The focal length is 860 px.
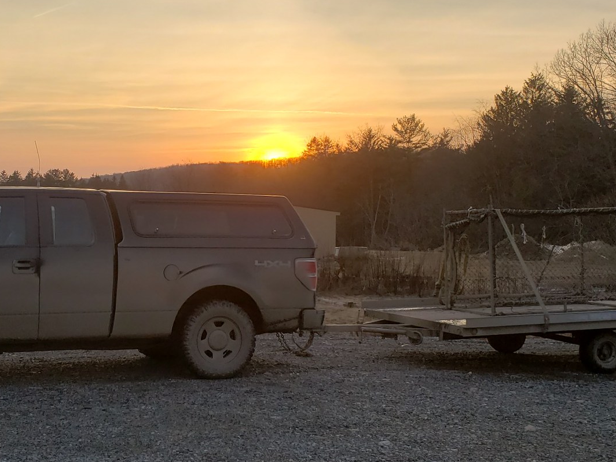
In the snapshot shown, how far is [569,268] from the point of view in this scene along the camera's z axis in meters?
12.0

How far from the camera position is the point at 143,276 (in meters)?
8.97

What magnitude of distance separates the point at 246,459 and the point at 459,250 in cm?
666

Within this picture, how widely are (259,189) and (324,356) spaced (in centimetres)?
6290

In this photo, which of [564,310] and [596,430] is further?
[564,310]

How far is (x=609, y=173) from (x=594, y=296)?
123 feet

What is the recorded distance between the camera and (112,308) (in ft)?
29.0

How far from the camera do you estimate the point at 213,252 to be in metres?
9.35

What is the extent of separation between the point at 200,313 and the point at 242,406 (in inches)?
62.4

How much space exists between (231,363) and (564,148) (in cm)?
4365

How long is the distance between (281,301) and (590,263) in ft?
16.4

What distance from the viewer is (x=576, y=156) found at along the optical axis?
48.9 m

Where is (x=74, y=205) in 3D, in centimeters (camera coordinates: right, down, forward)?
(-246, -27, 887)

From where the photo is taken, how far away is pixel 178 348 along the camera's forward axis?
365 inches

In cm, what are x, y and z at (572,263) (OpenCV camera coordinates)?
(356, 44, 1205)

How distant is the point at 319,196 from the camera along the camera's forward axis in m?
70.3

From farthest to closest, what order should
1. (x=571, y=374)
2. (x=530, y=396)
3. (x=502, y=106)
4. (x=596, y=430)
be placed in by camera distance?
(x=502, y=106), (x=571, y=374), (x=530, y=396), (x=596, y=430)

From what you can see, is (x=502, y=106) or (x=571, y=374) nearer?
(x=571, y=374)

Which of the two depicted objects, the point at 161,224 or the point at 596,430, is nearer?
the point at 596,430

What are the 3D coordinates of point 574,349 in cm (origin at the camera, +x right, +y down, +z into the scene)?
(397, 177, 1338)

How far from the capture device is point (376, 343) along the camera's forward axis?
13020 millimetres

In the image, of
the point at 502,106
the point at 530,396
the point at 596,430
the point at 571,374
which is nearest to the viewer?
the point at 596,430

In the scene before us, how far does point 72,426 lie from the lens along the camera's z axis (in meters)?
6.90
